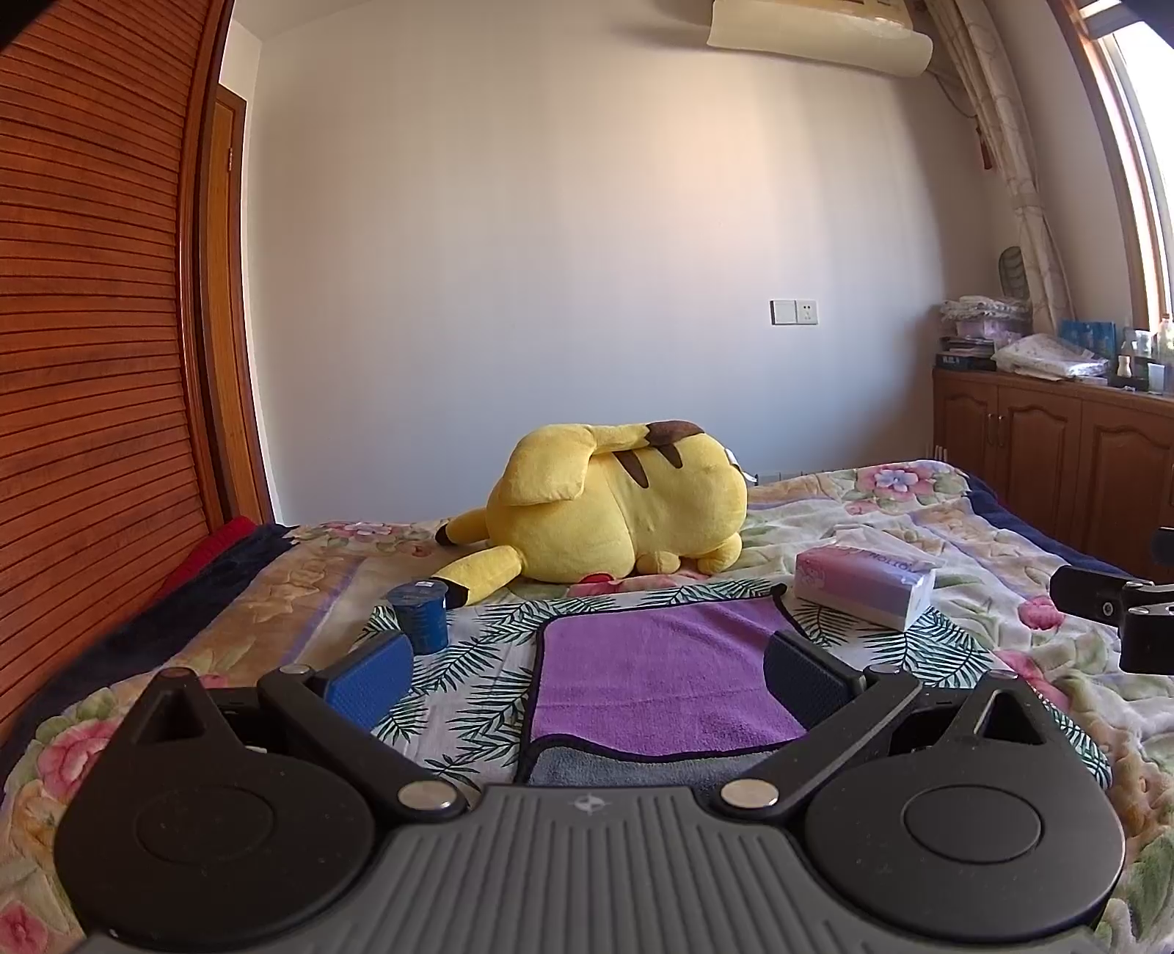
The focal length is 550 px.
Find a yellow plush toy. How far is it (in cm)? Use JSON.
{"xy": [585, 501], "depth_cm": 74.5}
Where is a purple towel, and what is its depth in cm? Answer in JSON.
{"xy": [670, 680], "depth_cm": 47.5}
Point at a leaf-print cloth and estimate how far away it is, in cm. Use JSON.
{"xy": [458, 720], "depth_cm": 44.2}
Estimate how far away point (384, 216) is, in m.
1.55
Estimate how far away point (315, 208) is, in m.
1.52
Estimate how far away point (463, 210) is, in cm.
156.3
